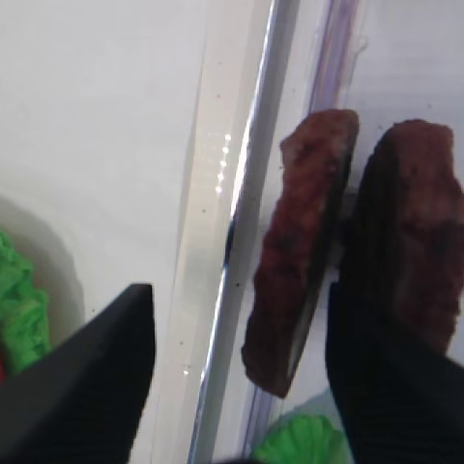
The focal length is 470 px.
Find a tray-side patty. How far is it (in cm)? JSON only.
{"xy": [303, 251], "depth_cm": 11.0}
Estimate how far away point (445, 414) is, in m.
0.063
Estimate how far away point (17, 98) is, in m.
0.205
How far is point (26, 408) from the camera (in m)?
0.066
